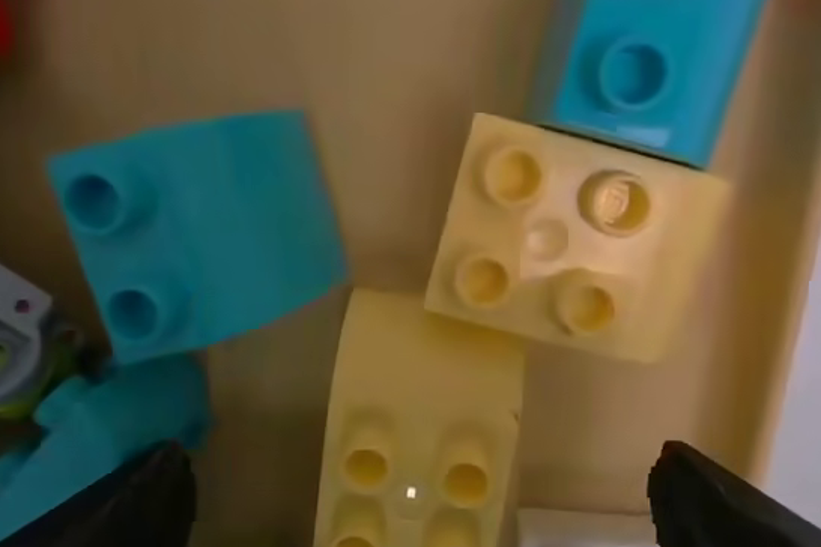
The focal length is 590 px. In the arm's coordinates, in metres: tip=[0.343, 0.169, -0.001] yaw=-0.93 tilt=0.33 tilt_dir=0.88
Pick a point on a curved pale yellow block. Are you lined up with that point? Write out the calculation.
Curved pale yellow block: at (423, 439)
Where the gripper would land: (418, 459)
Error right in the picture ~ 0.001 m
Error up in the picture ~ 0.003 m
Picture right, in the arm's axes = (cos(yaw), sin(yaw)) = (cos(-0.93), sin(-0.93)) = (0.598, -0.802)
Picture up, in the arm's axes = (-sin(yaw), cos(yaw)) = (0.802, 0.598)
Move = error right * picture right + error up * picture up = 0.001 * (0.598, -0.802) + 0.003 * (0.802, 0.598) = (0.003, 0.001) m
New position = tip + move = (0.343, 0.169) + (0.003, 0.001) = (0.346, 0.170) m
Distance to move = sqrt(0.003**2 + 0.001**2) = 0.003 m
Lined up (within 0.02 m)? 0.003 < 0.02, so yes
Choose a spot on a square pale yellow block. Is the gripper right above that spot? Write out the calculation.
Square pale yellow block: at (558, 235)
Where the gripper would land: (418, 459)
Error right in the picture ~ 0.022 m
Error up in the picture ~ 0.038 m
Picture right, in the arm's axes = (cos(yaw), sin(yaw)) = (cos(-0.93), sin(-0.93)) = (0.598, -0.802)
Picture up, in the arm's axes = (-sin(yaw), cos(yaw)) = (0.802, 0.598)
Move = error right * picture right + error up * picture up = 0.022 * (0.598, -0.802) + 0.038 * (0.802, 0.598) = (0.044, 0.005) m
New position = tip + move = (0.343, 0.169) + (0.044, 0.005) = (0.387, 0.174) m
Distance to move = sqrt(0.044**2 + 0.005**2) = 0.044 m
Lined up (within 0.02 m)? 0.044 >= 0.02, so no
